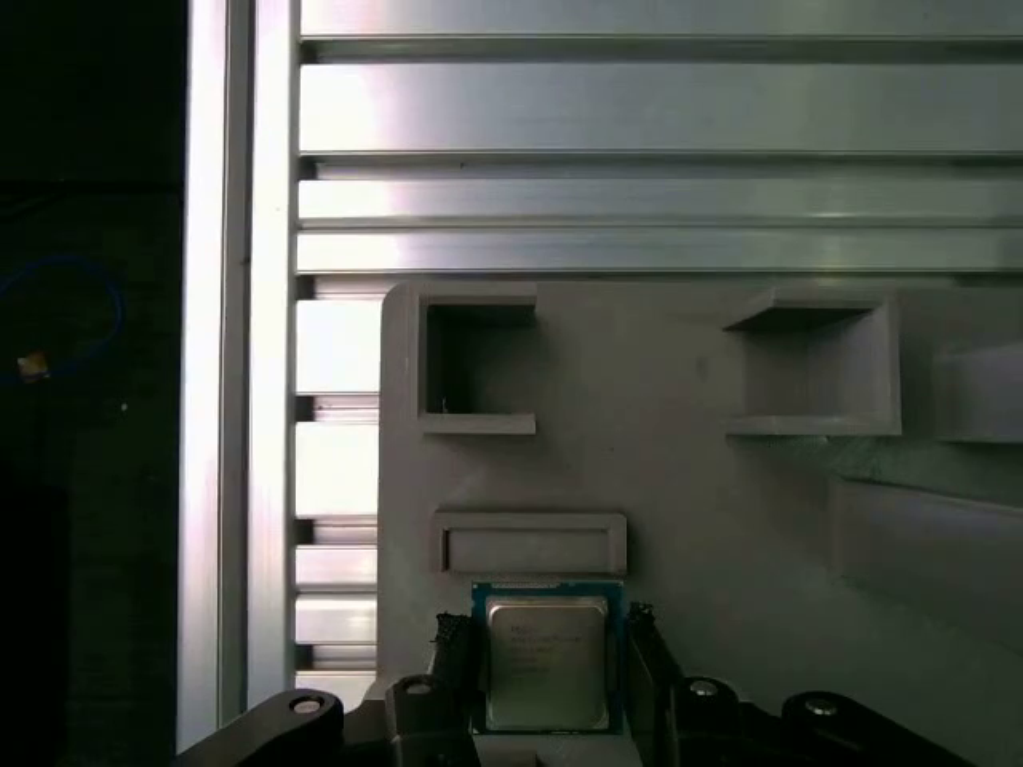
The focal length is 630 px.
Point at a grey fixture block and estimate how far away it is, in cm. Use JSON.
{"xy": [819, 344], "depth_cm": 19.1}
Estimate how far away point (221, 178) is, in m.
0.208
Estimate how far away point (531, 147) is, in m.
0.210
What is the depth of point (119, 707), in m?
1.012
